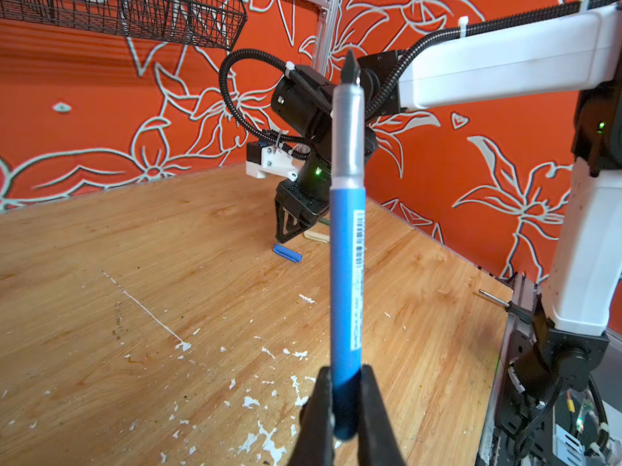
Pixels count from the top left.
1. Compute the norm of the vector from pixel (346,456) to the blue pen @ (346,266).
About 31.0 cm.
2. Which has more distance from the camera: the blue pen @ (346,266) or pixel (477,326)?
Pixel (477,326).
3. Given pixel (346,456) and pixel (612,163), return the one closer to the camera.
Pixel (612,163).
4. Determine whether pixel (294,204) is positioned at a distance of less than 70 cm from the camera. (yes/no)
Yes.
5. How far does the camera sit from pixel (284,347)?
About 38.1 cm.
